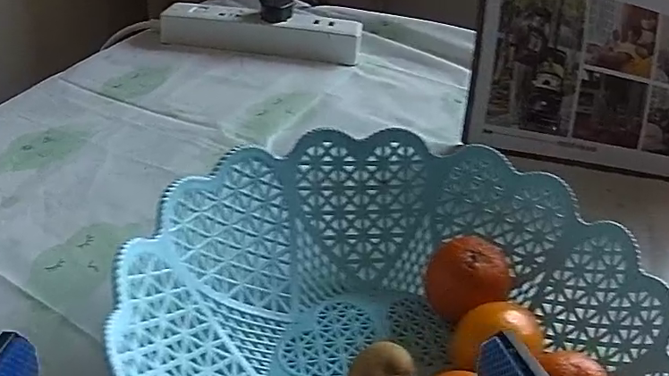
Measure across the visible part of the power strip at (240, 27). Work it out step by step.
Actual size ~ 18.6 cm
Edges: (160, 17), (360, 42)
Size in the image = sqrt((360 - 160)**2 + (42 - 17)**2) = 202 px
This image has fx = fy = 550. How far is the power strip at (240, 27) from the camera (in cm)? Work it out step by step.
Depth = focal length * actual size / size in the image = 550 * 18.6 / 202 = 50.6 cm
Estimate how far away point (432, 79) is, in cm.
45.6
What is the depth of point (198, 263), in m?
0.22
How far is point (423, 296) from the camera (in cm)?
24.6
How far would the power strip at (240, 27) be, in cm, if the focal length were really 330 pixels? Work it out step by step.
Depth = focal length * actual size / size in the image = 330 * 18.6 / 202 = 30.4 cm
